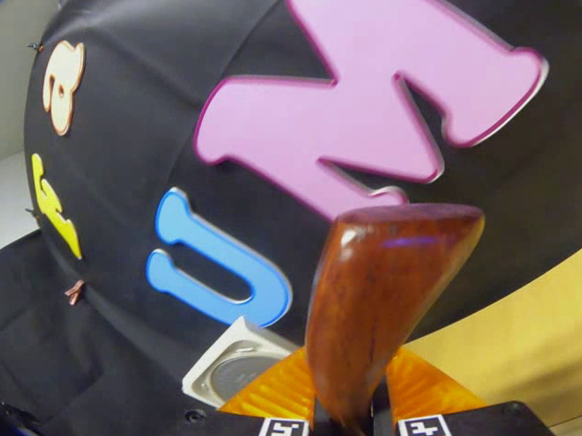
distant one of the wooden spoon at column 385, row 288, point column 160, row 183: point column 160, row 183
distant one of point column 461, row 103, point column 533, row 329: point column 533, row 329
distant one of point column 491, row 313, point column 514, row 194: point column 491, row 313
